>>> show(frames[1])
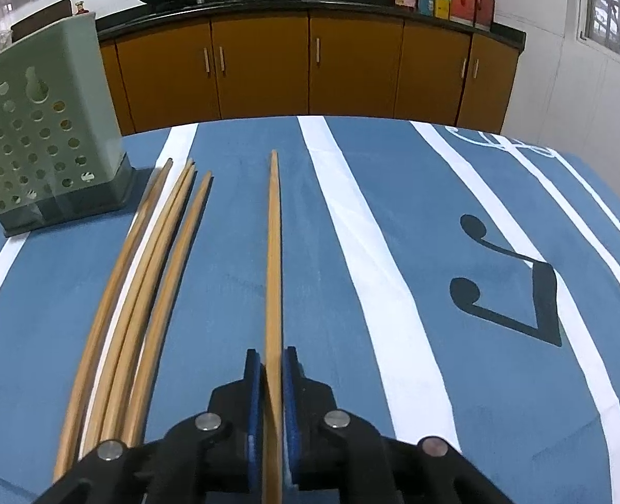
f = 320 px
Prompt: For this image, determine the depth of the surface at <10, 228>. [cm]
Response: 17.3 centimeters

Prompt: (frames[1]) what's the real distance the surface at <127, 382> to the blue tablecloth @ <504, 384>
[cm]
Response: 17.2 centimeters

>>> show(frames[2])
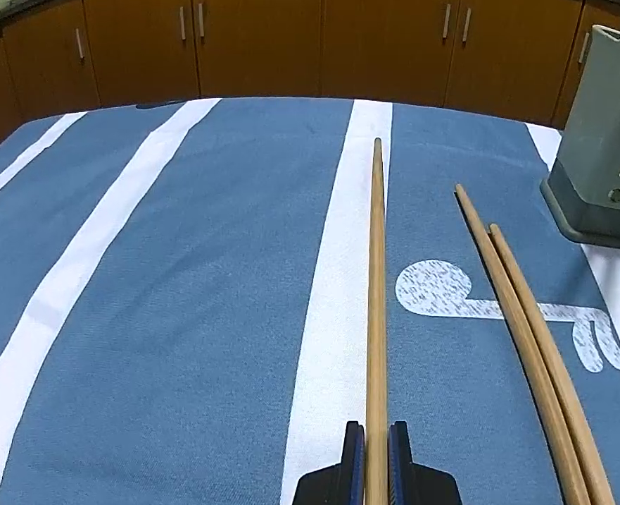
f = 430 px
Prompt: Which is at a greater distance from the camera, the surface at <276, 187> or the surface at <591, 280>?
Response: The surface at <276, 187>

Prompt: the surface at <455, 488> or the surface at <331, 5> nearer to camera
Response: The surface at <455, 488>

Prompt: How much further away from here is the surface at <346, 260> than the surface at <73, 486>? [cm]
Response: 7.3 centimeters

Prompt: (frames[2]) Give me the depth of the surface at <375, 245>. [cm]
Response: 18.5 centimeters

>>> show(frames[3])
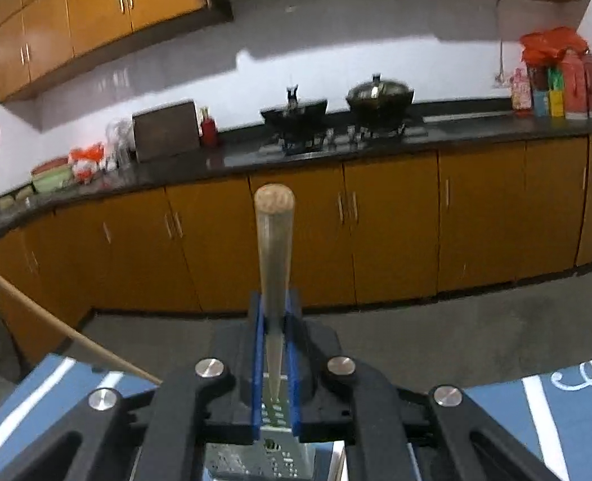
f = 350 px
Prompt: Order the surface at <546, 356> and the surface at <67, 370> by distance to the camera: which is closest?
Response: The surface at <67, 370>

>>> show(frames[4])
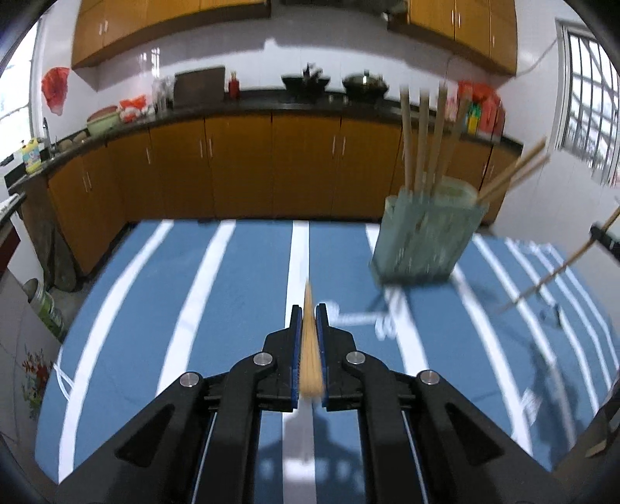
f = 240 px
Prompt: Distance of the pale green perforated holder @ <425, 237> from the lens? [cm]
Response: 27.0 centimeters

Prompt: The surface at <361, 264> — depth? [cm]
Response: 36.0 centimeters

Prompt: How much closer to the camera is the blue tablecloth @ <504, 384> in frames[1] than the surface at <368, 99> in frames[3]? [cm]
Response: 124.6 centimeters

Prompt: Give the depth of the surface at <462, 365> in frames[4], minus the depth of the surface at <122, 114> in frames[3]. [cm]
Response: -162.7 centimeters

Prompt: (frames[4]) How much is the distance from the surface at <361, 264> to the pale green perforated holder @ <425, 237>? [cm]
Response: 11.5 centimeters

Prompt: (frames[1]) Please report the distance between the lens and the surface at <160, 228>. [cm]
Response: 17.7 centimeters

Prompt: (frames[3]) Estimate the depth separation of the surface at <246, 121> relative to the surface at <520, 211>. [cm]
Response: 52.5 centimeters

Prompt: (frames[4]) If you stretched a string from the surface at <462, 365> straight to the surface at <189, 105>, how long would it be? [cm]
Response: 200.2 centimeters

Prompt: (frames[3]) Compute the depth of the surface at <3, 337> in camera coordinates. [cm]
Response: 118.0 centimeters

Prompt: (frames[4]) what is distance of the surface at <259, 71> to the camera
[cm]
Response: 135.9 centimeters

